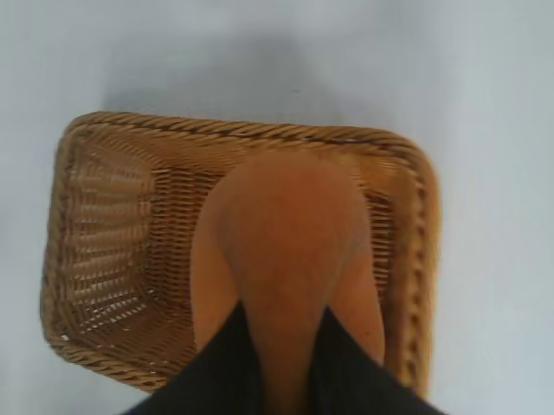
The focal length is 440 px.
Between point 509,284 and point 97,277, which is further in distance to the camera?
point 97,277

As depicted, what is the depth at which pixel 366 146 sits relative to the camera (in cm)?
23.9

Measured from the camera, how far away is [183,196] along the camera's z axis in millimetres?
376

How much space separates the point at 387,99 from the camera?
1.051 feet

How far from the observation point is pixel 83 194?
346 mm

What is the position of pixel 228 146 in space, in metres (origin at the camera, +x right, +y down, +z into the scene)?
(-0.035, -0.040, 0.287)

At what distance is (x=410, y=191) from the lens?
231mm

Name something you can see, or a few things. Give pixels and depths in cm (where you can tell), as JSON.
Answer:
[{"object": "orange", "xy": [290, 234]}, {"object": "woven basket", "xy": [105, 225], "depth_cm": 36.3}]

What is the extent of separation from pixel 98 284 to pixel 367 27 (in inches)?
11.67

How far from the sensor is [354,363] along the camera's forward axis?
79 mm

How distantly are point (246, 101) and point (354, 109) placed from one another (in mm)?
91

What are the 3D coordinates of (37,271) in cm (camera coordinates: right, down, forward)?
(-24.5, 6.4, 44.3)

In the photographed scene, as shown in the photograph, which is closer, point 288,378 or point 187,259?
point 288,378

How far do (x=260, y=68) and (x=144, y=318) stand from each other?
229 millimetres

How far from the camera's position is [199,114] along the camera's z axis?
1.236ft

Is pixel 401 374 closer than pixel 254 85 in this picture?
Yes

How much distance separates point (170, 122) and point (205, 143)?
0.027m

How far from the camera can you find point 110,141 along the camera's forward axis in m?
0.343
